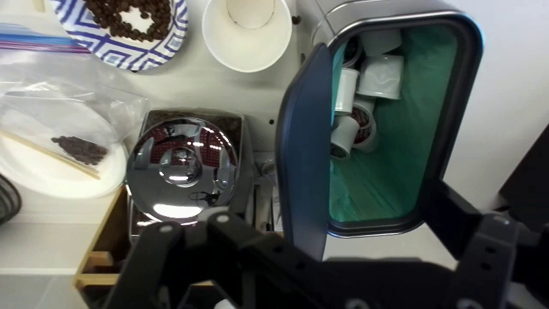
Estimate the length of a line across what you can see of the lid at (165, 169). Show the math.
Physical span ≈ 12.3 cm
Opposite edges: (126, 168), (236, 172)
Apparent span = sqrt((236 - 126)^2 + (172 - 168)^2) = 110 px
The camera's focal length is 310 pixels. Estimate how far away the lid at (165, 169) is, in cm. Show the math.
Depth = focal length * physical span / apparent span = 310 * 12.3 / 110 = 34.7 cm
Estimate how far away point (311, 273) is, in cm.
8.1
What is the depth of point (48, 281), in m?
0.558
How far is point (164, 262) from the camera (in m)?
0.091
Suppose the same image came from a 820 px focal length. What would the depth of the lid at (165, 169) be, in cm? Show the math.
Depth = focal length * physical span / apparent span = 820 * 12.3 / 110 = 91.7 cm
